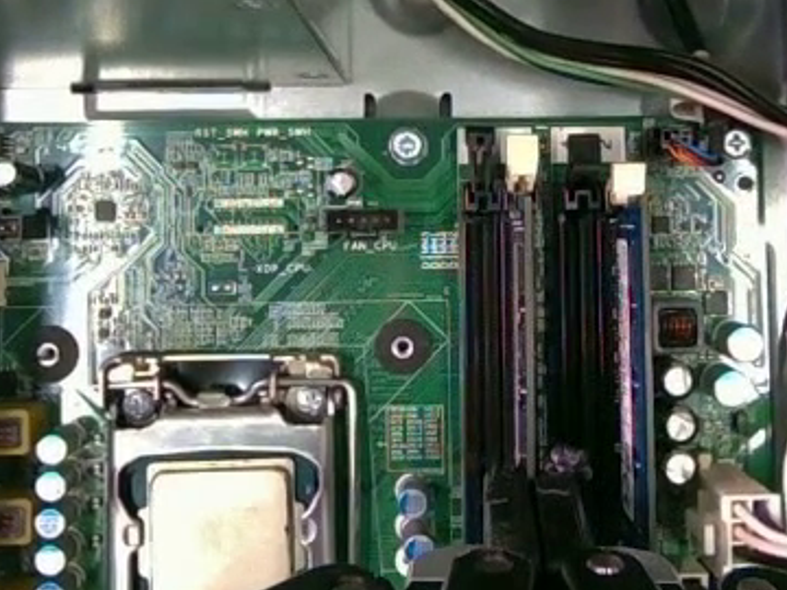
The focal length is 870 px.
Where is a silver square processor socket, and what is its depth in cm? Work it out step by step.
Location: (219, 516)
Opposite edges: (144, 542), (295, 537)
Span in pixels = sqrt((295 - 144)^2 + (542 - 537)^2) = 151 px
Physical span: about 3.1 cm
Depth = focal length * physical span / span in pixels = 870 * 3.1 / 151 = 17.9 cm
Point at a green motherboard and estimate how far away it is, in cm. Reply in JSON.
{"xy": [14, 300], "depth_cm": 18.3}
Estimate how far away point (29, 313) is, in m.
0.18
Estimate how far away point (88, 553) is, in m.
0.18
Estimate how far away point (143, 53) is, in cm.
15.9
